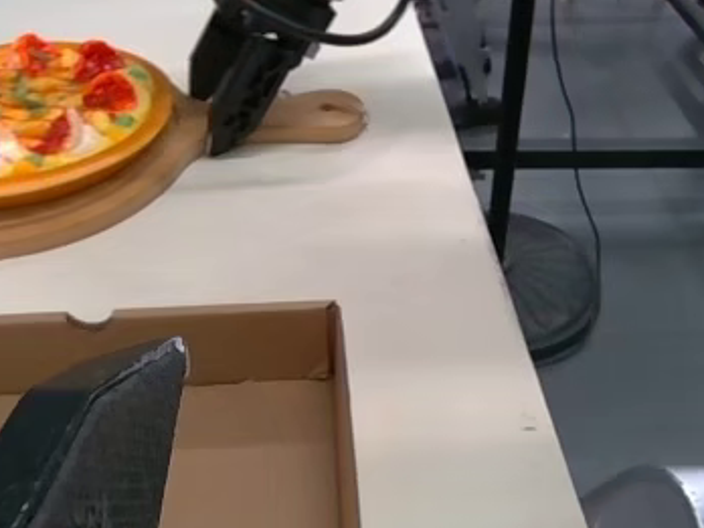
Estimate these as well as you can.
Could you figure out which of the point at column 130, row 193 and the point at column 367, row 512 is farther away? -> the point at column 130, row 193
Say the depth of the point at column 276, row 148. Report lengths in inches. -> 18.1in
Tell me how far into the scene the point at column 502, row 508 sits, measured from the camera. Report lengths in inches. -> 11.0in
